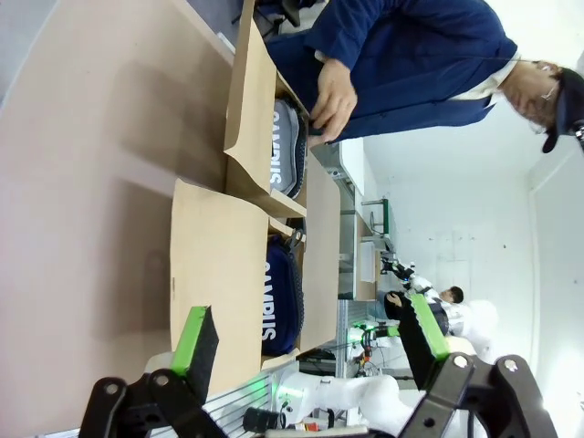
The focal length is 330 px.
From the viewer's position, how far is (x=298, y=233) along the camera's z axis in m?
0.621

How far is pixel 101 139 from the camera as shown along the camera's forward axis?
32.0 cm

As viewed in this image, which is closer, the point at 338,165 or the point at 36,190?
the point at 36,190

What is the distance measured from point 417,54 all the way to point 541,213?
3579mm

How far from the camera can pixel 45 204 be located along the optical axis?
0.834 ft

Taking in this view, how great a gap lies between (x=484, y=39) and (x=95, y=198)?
0.812 metres

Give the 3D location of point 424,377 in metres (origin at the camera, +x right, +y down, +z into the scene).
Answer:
(0.045, 0.052, 0.098)

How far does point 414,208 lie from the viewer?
381.5 centimetres

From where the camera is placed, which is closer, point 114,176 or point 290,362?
point 114,176

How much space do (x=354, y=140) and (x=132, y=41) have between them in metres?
1.518

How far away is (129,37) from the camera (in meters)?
0.341

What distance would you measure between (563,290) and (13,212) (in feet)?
12.730

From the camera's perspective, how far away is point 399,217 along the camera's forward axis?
3.867m

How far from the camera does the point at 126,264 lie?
0.352 meters

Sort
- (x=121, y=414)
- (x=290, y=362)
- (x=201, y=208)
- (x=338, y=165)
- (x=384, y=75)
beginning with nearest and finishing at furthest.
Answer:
(x=121, y=414) < (x=201, y=208) < (x=384, y=75) < (x=290, y=362) < (x=338, y=165)

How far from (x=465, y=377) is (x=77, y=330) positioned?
0.342 meters

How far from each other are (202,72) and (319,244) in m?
0.668

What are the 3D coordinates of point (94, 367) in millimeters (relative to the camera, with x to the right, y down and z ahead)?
(-214, 155, 291)

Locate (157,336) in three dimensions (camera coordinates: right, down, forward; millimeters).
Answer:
(-174, 145, 387)

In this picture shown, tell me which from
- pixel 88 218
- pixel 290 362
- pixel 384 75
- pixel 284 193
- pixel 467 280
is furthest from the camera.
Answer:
pixel 467 280

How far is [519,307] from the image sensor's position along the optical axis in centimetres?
304.6

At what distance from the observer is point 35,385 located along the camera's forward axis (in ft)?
0.715

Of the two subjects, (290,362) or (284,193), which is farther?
(290,362)
